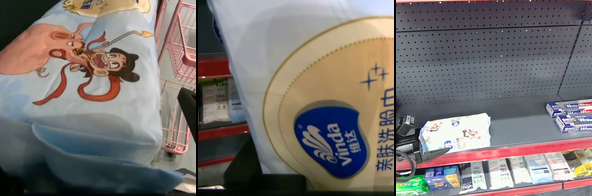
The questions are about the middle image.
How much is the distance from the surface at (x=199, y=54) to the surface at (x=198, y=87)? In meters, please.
0.453
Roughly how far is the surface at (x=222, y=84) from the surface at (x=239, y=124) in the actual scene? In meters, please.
0.182
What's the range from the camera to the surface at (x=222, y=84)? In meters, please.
0.765
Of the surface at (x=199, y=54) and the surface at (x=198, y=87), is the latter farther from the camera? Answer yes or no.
yes
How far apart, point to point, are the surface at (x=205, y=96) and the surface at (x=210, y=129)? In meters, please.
0.133
